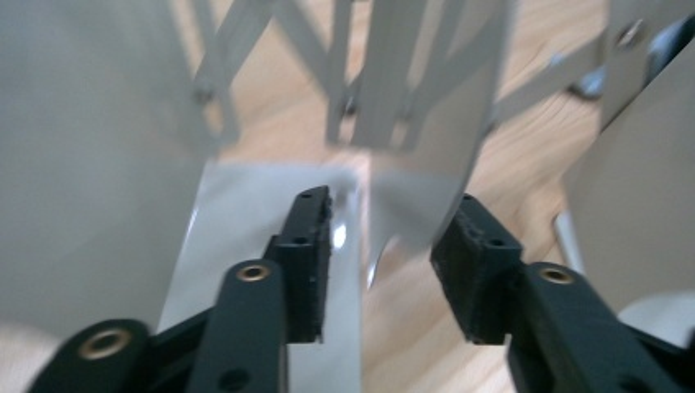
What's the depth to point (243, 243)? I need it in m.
Around 0.170 m
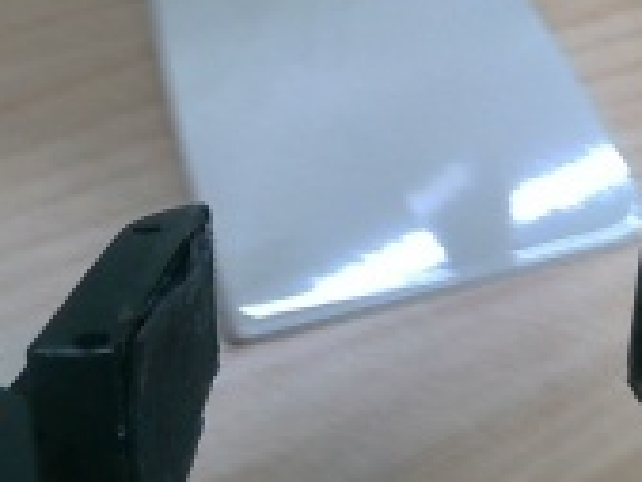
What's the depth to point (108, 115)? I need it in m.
Around 0.161 m
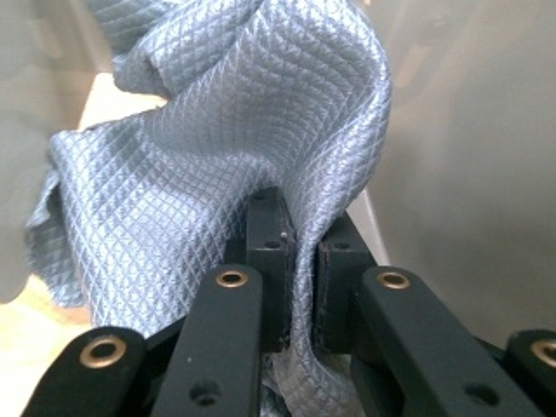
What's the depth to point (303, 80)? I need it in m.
Around 0.086 m
